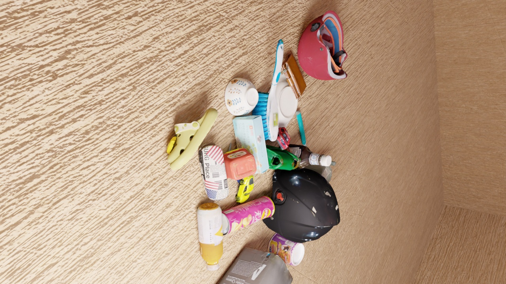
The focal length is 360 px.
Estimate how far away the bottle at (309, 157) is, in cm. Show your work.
Opposite edges: (284, 149), (329, 166)
Physical size ≈ 16.0 cm
Apparent size = sqrt((329 - 284)^2 + (166 - 149)^2) = 48 px
Depth = focal length * physical size / apparent size = 360 * 16.0 / 48 = 120.0 cm
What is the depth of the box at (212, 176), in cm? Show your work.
Opposite edges: (209, 145), (217, 200)
Physical size ≈ 15.4 cm
Apparent size = sqrt((217 - 209)^2 + (200 - 145)^2) = 56 px
Depth = focal length * physical size / apparent size = 360 * 15.4 / 56 = 99.0 cm
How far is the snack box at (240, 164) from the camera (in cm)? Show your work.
Opposite edges: (224, 164), (256, 164)
Physical size ≈ 8.9 cm
Apparent size = 256 - 224 = 32 px
Depth = focal length * physical size / apparent size = 360 * 8.9 / 32 = 100.1 cm
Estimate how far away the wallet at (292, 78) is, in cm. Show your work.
Opposite edges: (285, 58), (302, 94)
Physical size ≈ 13.5 cm
Apparent size = sqrt((302 - 285)^2 + (94 - 58)^2) = 40 px
Depth = focal length * physical size / apparent size = 360 * 13.5 / 40 = 121.5 cm
